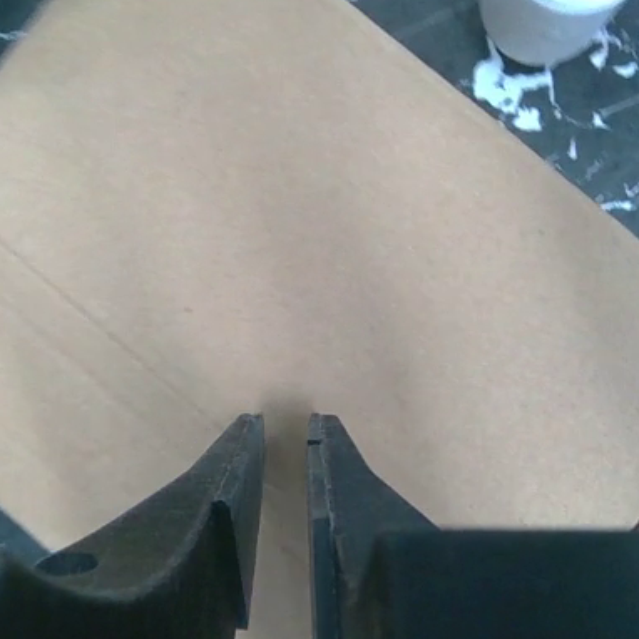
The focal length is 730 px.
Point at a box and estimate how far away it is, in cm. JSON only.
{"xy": [221, 226], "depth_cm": 15.7}
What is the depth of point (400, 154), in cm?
15.6
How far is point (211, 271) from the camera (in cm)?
15.7
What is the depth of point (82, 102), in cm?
16.0
